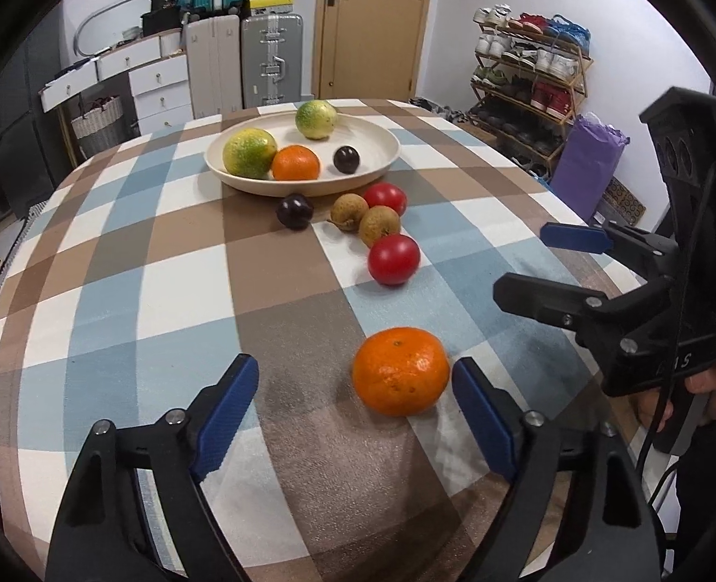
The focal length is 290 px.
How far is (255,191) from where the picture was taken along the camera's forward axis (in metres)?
0.203

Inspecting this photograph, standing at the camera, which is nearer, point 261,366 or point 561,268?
point 261,366

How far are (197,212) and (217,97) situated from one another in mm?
1554

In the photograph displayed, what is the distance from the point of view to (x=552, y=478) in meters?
0.045

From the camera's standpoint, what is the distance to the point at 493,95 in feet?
4.354

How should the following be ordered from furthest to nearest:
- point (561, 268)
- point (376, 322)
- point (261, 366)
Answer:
point (561, 268), point (376, 322), point (261, 366)

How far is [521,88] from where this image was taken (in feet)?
3.533

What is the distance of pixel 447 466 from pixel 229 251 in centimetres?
18.4

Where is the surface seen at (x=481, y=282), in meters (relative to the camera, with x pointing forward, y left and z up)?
(0.187, -0.086, 0.005)

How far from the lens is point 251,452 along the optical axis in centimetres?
10.7

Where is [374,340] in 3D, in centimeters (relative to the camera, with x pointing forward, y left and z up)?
(12.0, -0.7, -2.1)

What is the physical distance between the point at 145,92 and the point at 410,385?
5.905ft

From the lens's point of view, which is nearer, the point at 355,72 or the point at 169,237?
the point at 169,237

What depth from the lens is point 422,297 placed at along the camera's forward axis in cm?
17.3

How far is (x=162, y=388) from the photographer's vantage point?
11.7 centimetres

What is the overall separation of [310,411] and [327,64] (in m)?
2.337

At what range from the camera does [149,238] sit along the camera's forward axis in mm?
184

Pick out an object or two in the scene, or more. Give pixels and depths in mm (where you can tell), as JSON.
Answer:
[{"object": "cream plate", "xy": [390, 150]}, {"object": "checked tablecloth", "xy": [176, 278], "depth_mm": 163}, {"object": "dark plum", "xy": [295, 211], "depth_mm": 190}, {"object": "red tomato", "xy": [393, 259], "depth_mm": 158}, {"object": "mandarin", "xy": [400, 371], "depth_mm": 105}]
